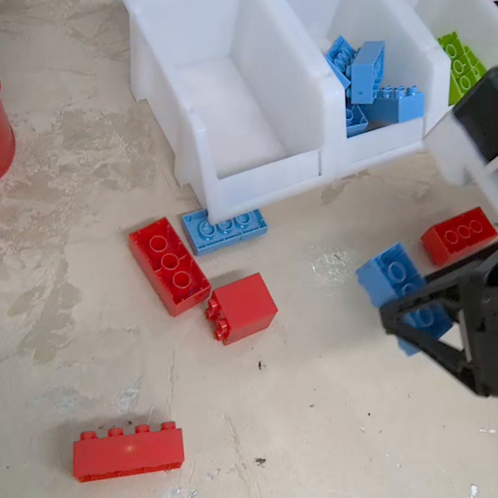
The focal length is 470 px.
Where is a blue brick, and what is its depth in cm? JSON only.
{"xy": [368, 64], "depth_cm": 40.1}
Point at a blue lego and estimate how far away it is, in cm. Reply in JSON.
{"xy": [206, 235], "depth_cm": 37.0}
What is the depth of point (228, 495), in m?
0.314
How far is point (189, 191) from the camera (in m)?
0.396
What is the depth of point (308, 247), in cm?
40.5
